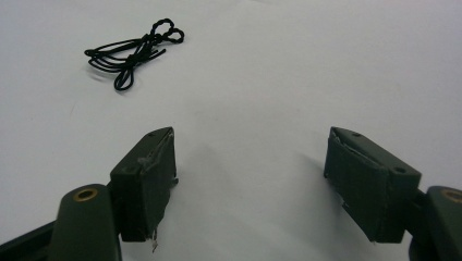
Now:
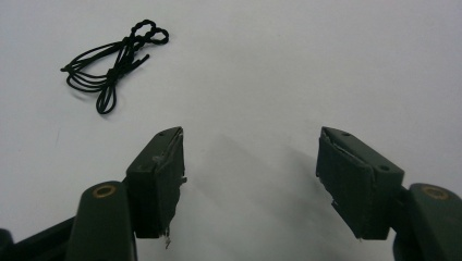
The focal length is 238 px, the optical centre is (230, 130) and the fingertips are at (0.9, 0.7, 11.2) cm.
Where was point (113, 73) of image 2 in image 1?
[133, 57]
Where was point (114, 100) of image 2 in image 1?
[132, 81]
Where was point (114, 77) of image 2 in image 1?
[134, 62]
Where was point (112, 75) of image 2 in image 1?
[132, 59]
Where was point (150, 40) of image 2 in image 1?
[168, 39]
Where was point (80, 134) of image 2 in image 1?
[95, 106]
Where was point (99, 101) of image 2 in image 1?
[117, 80]
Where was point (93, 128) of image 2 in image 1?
[108, 103]
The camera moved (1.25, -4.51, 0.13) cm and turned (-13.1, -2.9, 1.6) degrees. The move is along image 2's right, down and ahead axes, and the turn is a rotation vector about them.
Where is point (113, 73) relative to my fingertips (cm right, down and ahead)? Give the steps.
Same point in image 1: (133, 57)
Lens distortion: small
Corrected for the turn = (133, 57) rotated by (13.1, 2.9, -1.6) degrees = (135, -3)
Shift in y = -3 - 73 = -76 px
Pixels from centre = -3 - 130 = -133 px
Depth = (focal length × move down - pixels from centre × move ahead) / shift = (238 × (-4.51) - (-133) × 0.13) / (-76) = (-1073.38 - (-17.29)) / (-76) = -1056.09 / (-76) = 13.9 cm
Right of the camera = (x - centre x) × depth / focal length = (113 - 230) × 13.9 / 238 = -6.8 cm
Down from the camera = (y - centre y) × depth / focal length = (73 - 130) × 13.9 / 238 = -3.3 cm
From the fingertips = (right, down, depth) - fingertips = (-6.8, -3.3, 13.9) - (0.9, 0.7, 11.2) = (-7.7, -4.0, 2.7) cm
Between the fingers? no
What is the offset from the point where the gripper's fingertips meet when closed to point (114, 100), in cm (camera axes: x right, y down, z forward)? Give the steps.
Same point in image 1: (132, 81)
Lens distortion: small
Corrected for the turn = (132, 81) rotated by (13.1, 2.9, -1.6) degrees = (137, 25)
Shift in y = 25 - 100 = -75 px
Pixels from centre = 25 - 130 = -105 px
Depth = (focal length × move down - pixels from centre × move ahead) / shift = (238 × (-4.51) - (-105) × 0.13) / (-75) = (-1073.38 - (-13.65)) / (-75) = -1059.73 / (-75) = 14.1 cm
Right of the camera = (x - centre x) × depth / focal length = (114 - 230) × 14.1 / 238 = -6.9 cm
Down from the camera = (y - centre y) × depth / focal length = (100 - 130) × 14.1 / 238 = -1.8 cm
From the fingertips = (right, down, depth) - fingertips = (-6.9, -1.8, 14.1) - (0.9, 0.7, 11.2) = (-7.8, -2.5, 2.9) cm
Between the fingers? no
